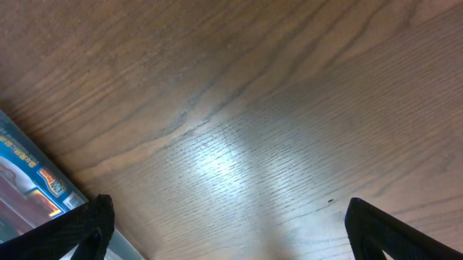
Distance between end-effector fingertips and the barcode? (Unit: cm) Round it. Just the number. 24
In the direction the fingers point, how far is the colourful printed package ahead of the jaws? (Unit: cm) Round it. Just the number. 12
State the lateral offset of the colourful printed package with respect to the gripper tips. (Unit: cm) Round it. left 20
